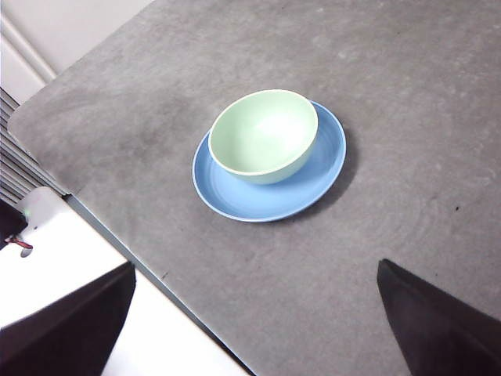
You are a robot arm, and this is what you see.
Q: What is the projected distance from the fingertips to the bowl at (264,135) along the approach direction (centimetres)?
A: Around 36.5 centimetres.
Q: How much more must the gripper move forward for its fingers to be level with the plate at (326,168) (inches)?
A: Around 12.0 inches.
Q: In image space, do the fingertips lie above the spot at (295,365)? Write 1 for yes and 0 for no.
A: 1.
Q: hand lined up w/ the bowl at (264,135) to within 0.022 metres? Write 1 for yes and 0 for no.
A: 0
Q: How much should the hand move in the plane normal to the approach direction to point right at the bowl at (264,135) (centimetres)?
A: 1.1 centimetres to the right, 3.5 centimetres down.
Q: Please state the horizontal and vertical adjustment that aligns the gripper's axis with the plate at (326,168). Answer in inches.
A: 3.3 inches to the right, 2.5 inches down.
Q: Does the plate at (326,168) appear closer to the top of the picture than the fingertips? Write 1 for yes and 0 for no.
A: 1.
